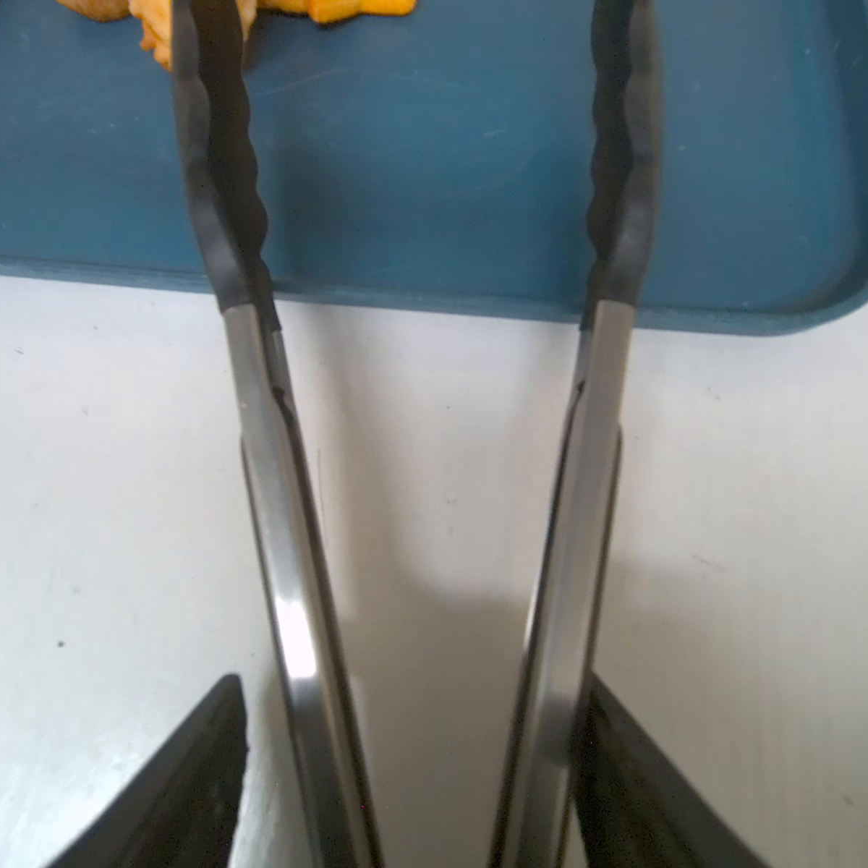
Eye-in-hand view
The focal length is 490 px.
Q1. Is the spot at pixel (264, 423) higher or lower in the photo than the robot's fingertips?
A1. In the photo, the spot at pixel (264, 423) appears higher than the robot's fingertips.

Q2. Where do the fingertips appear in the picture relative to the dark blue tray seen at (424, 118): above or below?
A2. The fingertips appear below the dark blue tray seen at (424, 118) in the picture.

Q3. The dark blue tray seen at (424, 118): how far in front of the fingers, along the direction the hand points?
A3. 10.5 centimeters ahead.

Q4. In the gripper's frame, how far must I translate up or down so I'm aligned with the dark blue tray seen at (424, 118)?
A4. It's 10.0 centimeters up.

